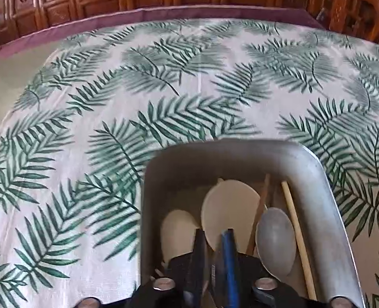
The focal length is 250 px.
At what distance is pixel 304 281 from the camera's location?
0.487 feet

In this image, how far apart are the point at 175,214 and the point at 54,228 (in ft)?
0.39

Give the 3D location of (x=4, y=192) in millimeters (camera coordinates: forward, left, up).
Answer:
(216, 210, -36)

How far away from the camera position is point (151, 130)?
0.26m

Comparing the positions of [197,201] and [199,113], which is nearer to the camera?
[197,201]

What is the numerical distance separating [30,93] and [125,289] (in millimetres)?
358

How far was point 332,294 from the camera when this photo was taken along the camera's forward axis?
0.400 feet

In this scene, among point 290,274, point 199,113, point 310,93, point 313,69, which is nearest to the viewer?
point 290,274

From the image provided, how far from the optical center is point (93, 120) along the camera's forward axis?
10.98 inches

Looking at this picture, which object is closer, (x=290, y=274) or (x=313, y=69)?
(x=290, y=274)

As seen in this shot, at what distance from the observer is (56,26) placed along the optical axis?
38.69 inches

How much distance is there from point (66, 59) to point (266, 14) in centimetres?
84.9

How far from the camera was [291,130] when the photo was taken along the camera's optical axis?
10.04 inches

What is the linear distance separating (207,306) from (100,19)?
114.7cm

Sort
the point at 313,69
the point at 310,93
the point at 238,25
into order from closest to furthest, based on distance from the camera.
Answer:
the point at 310,93
the point at 313,69
the point at 238,25

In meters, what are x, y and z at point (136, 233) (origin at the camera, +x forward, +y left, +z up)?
(0.185, 0.043, -0.062)

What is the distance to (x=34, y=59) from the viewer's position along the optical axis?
449mm

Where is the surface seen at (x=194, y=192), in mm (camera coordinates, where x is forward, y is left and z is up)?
(203, -4, -32)

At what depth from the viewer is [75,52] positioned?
42.8 centimetres

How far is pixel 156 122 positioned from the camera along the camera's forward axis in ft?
0.89

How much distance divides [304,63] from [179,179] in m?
0.32

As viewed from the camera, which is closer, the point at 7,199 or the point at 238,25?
the point at 7,199

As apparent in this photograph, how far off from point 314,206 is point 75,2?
1335 millimetres
